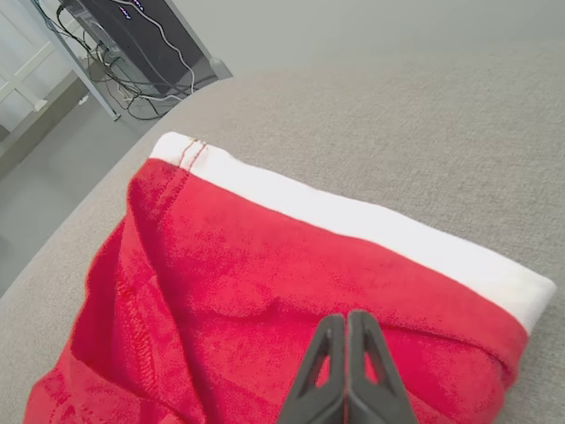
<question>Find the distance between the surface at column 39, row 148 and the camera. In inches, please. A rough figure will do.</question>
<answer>86 in</answer>
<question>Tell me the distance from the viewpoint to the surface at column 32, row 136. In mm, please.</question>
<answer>2185 mm</answer>
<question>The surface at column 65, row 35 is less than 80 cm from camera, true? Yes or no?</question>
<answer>no</answer>
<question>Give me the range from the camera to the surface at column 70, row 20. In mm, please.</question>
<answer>1635 mm</answer>
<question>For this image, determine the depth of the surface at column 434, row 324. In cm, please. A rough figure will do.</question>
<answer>15 cm</answer>
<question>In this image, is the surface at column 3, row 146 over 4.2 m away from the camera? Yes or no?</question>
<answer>no</answer>
